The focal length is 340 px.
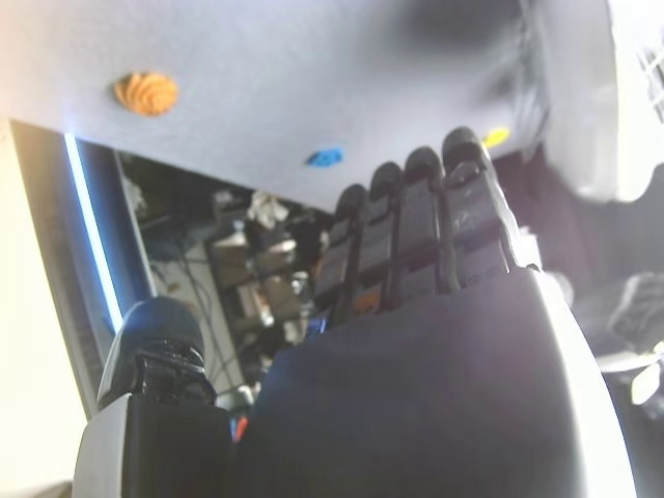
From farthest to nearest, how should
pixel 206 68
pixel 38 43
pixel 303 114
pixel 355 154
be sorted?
pixel 355 154 > pixel 303 114 > pixel 206 68 > pixel 38 43

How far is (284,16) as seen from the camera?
0.24 meters

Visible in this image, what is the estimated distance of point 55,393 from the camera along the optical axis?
401 millimetres

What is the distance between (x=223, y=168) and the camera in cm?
45.6

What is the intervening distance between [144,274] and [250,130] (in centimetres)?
31.7

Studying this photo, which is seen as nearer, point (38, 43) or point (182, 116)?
point (38, 43)

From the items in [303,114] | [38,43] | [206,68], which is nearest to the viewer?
[38,43]

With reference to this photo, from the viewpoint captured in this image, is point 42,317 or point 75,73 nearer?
point 75,73

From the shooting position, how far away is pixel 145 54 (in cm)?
23.2

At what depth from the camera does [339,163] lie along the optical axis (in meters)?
0.59

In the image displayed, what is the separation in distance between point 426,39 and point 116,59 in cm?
25.8

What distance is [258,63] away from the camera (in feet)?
0.92

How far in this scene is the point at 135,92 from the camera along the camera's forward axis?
253 mm

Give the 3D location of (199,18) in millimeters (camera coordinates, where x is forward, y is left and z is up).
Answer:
(218, 101, 160)

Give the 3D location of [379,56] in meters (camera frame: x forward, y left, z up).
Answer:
(0.323, -0.023, 0.197)

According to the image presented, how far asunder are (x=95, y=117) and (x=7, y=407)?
340 mm

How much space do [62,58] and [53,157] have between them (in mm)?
355

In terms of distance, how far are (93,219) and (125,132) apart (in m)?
0.26

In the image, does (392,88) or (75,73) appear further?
(392,88)

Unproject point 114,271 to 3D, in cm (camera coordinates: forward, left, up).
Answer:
(49.9, 35.3, -0.9)

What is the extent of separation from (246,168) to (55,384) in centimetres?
35.7

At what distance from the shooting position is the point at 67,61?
0.21m

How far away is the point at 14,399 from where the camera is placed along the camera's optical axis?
37.1 centimetres
